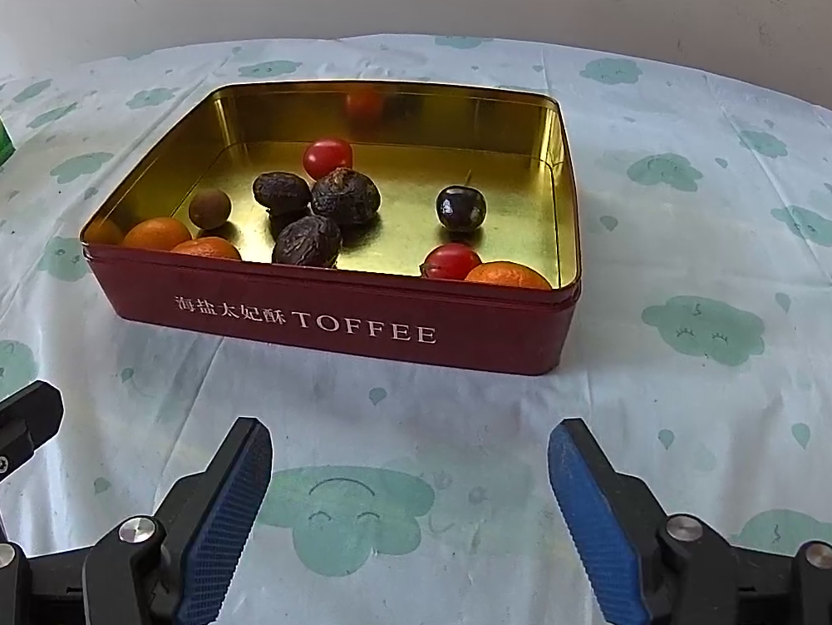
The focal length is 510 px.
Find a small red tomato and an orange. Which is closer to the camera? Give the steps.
Small red tomato: at (326, 156), depth ~ 30.2 cm
Orange: at (505, 275), depth ~ 20.4 cm
Comparison: 20.4 < 30.2
Closer to the camera: orange
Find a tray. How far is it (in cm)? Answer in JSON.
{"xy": [418, 136], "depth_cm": 33.8}
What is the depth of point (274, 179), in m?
0.279
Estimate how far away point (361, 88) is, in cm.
32.0
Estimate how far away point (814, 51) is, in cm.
48.2
